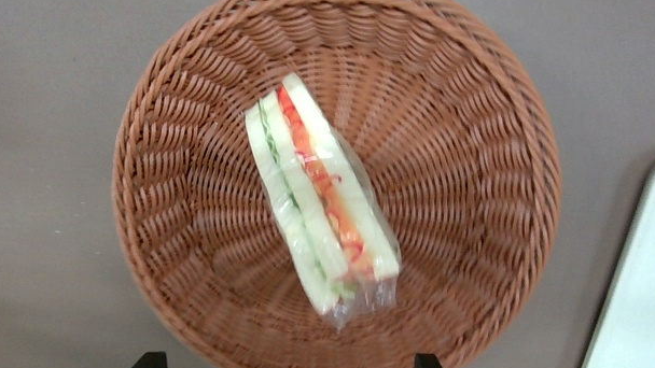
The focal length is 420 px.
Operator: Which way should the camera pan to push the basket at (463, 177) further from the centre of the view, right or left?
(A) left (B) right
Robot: (A)
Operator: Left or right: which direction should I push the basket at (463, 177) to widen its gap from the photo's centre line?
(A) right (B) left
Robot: (A)
